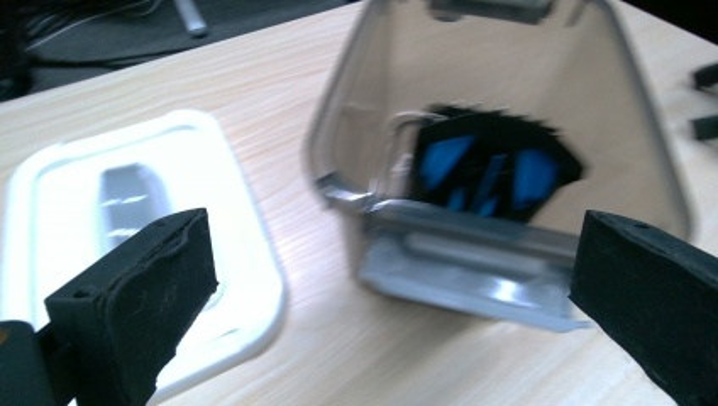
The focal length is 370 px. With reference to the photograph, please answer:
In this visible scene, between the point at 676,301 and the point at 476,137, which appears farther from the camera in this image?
the point at 476,137

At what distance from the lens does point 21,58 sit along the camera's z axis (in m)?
1.323

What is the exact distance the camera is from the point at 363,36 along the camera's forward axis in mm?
217

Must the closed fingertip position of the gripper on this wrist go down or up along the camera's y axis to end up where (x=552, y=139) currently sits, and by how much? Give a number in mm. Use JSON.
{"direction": "up", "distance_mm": 34}

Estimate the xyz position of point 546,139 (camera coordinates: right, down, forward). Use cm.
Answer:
(8.3, -2.7, 16.0)

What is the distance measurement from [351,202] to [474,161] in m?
0.065

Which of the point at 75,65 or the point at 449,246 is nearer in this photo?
the point at 449,246

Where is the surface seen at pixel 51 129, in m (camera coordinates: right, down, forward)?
(-0.290, -0.069, 0.344)

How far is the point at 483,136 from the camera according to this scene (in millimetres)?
166

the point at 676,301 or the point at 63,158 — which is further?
the point at 63,158

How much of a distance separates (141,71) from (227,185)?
0.205 metres

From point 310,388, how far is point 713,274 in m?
0.210

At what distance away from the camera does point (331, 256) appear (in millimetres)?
275

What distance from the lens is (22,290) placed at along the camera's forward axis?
24.0 centimetres

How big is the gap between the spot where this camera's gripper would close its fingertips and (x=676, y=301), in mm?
67

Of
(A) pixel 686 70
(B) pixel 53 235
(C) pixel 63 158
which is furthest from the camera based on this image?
(A) pixel 686 70

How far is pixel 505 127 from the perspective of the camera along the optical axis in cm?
16.2

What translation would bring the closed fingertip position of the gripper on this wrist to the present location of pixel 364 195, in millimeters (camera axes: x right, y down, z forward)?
(-8, -9, 37)

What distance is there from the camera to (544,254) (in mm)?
138

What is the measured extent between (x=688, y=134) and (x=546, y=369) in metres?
0.308

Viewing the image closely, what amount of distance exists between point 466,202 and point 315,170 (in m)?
0.077

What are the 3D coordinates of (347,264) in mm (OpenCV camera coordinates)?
(-7, 46, 271)

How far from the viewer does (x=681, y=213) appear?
0.160 meters

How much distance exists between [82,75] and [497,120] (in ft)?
5.561

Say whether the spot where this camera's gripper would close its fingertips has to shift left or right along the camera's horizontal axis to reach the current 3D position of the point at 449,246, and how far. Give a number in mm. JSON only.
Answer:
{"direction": "right", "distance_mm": 27}

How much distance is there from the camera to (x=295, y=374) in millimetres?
226

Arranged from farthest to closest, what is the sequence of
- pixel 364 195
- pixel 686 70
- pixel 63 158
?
pixel 686 70
pixel 63 158
pixel 364 195
